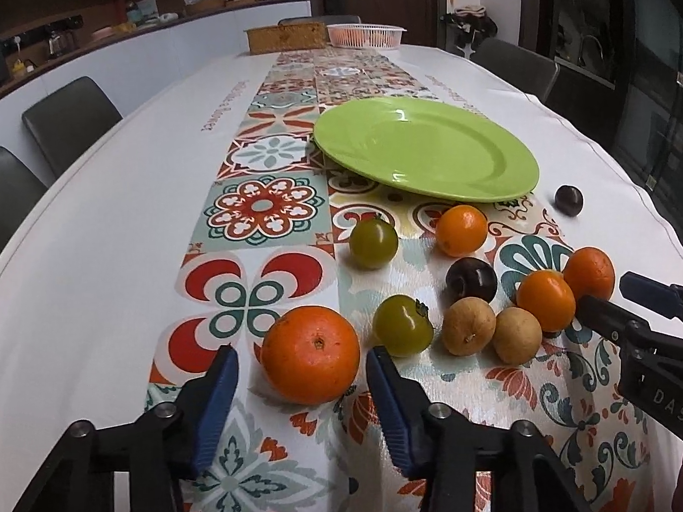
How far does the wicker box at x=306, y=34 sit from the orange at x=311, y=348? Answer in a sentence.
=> The Euclidean distance from the orange at x=311, y=348 to the wicker box at x=306, y=34 measures 1024 millimetres.
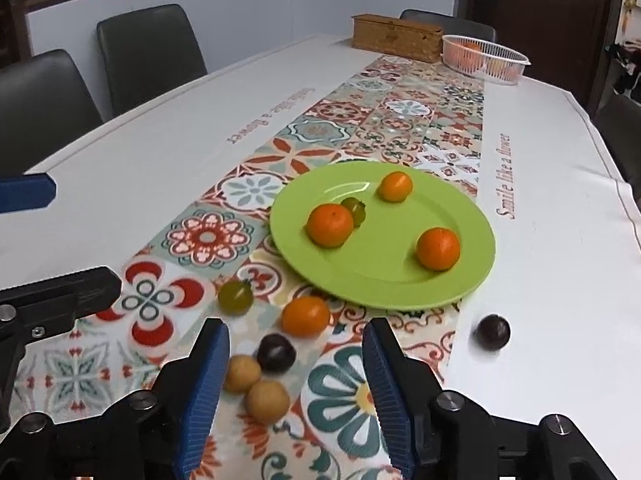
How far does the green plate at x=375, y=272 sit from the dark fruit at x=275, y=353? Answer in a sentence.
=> The Euclidean distance from the dark fruit at x=275, y=353 to the green plate at x=375, y=272 measures 126 millimetres.
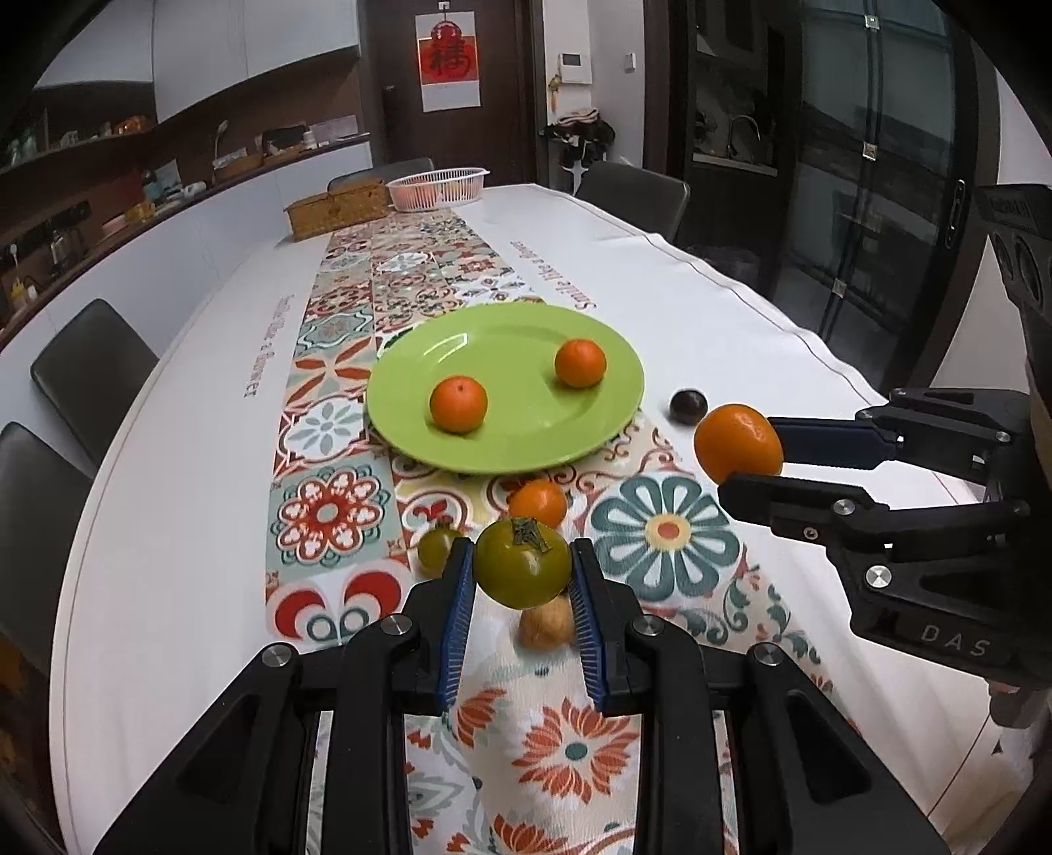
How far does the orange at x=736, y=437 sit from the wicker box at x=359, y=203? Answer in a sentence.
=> The Euclidean distance from the wicker box at x=359, y=203 to the orange at x=736, y=437 measures 1019 millimetres.
